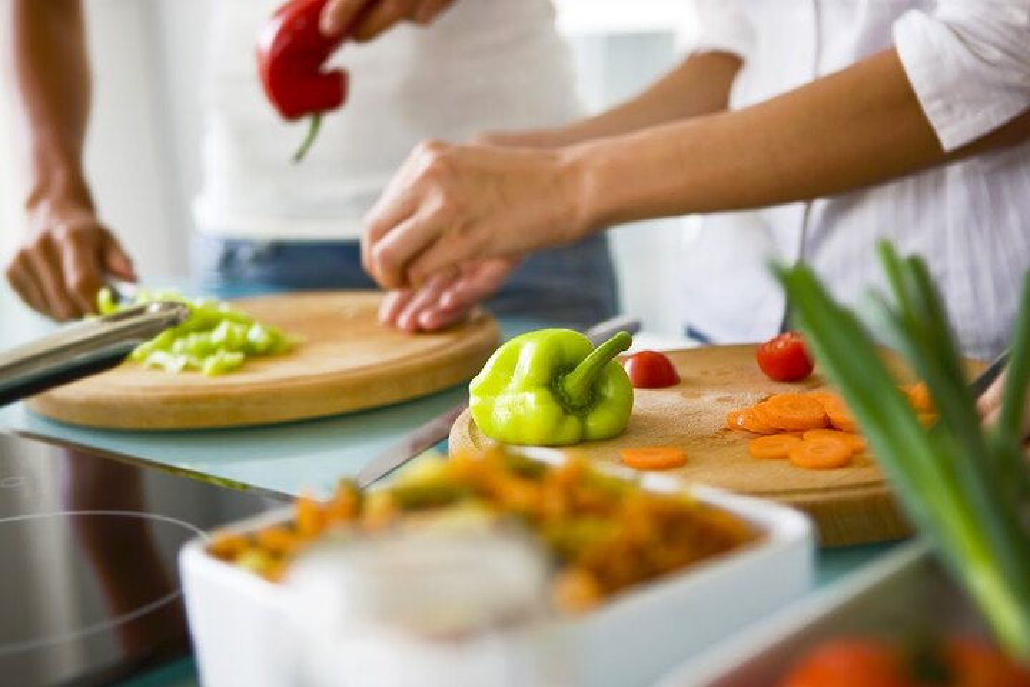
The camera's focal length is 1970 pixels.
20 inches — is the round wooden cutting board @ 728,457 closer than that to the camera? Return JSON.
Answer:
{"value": false}
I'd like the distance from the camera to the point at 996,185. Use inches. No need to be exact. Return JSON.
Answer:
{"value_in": 47}
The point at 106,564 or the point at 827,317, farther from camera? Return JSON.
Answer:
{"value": "point at 106,564"}
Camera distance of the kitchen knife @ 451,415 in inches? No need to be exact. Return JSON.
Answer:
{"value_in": 43}
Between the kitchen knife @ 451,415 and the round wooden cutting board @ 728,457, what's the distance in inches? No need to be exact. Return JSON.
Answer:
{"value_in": 7}
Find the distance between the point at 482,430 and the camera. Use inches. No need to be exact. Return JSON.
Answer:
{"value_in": 40}
